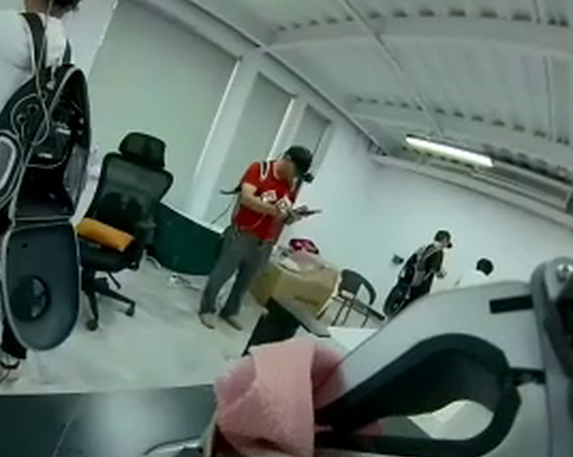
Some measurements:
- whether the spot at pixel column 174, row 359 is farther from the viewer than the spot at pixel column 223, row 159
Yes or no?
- no
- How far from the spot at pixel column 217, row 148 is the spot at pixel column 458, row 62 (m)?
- 2.63m
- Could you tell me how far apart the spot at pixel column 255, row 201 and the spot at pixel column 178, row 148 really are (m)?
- 1.76m
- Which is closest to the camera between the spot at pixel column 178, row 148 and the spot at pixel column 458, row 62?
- the spot at pixel column 458, row 62
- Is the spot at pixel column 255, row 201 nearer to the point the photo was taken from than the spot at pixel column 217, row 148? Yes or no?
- yes
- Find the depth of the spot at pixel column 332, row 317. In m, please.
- 3.94m
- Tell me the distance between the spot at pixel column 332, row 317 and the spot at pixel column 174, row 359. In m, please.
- 2.60m
